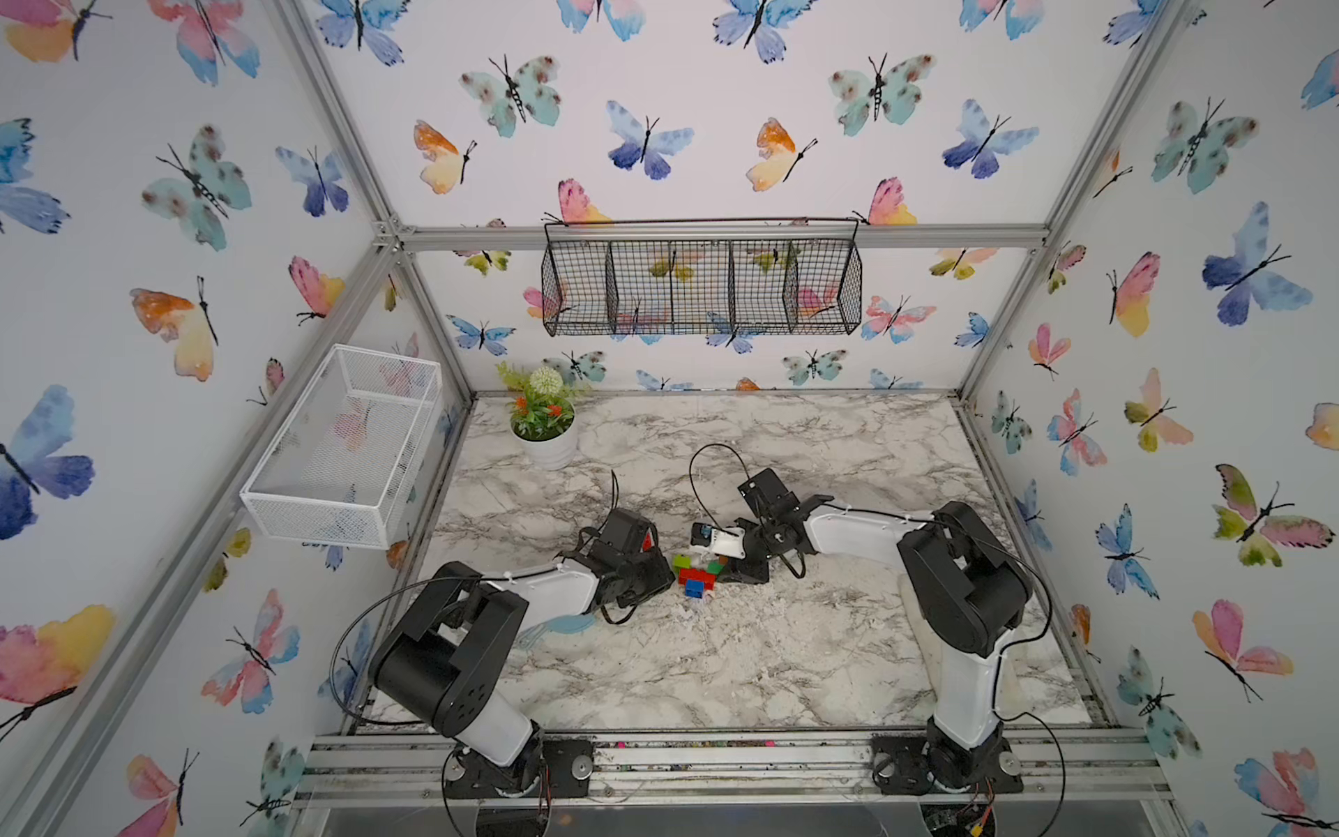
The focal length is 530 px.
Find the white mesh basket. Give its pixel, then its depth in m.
(351, 448), 0.884 m
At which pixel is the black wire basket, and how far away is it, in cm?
(709, 275), 99.0 cm
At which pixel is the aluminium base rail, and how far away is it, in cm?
(1070, 765), 77.0 cm
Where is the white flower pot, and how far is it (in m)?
(550, 453), 1.046 m
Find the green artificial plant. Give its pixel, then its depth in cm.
(542, 407), 98.8 cm
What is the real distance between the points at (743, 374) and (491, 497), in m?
0.625
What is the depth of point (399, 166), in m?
0.878
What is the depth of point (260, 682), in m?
0.687
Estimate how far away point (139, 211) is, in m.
0.564
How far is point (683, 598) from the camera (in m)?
0.922
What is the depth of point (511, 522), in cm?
102.1
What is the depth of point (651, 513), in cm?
103.0
